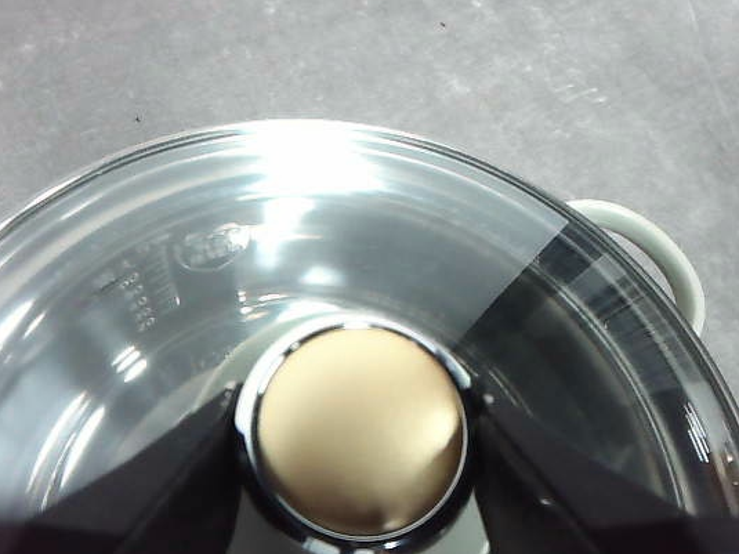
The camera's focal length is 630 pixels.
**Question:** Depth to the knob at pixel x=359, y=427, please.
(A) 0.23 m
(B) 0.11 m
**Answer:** B

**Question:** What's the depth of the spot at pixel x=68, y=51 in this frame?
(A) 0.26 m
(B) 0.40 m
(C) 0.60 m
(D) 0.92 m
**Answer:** B

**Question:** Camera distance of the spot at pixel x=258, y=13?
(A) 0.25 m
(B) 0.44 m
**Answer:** B

